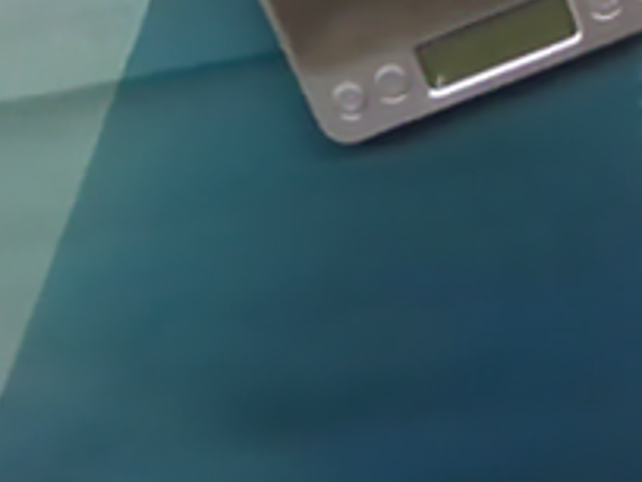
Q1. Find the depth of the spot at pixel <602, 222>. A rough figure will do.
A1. 401 mm

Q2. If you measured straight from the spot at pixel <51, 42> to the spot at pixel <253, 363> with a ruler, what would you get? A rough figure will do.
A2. 113 mm

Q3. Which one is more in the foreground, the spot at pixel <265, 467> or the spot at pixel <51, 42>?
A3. the spot at pixel <51, 42>

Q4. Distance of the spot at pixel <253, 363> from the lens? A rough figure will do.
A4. 429 mm

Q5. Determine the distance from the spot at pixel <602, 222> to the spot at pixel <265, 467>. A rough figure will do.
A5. 131 mm

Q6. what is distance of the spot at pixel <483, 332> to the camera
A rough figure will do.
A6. 420 mm

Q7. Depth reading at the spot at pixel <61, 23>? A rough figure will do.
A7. 384 mm

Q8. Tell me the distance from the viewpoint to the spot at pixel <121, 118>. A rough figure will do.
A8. 396 mm

